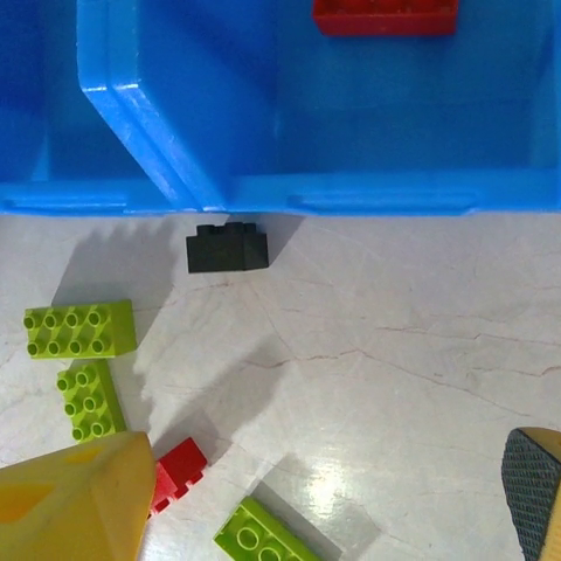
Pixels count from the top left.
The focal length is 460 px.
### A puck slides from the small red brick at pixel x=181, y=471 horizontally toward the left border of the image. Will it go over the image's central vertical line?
no

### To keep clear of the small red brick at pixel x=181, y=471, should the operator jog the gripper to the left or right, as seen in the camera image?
right

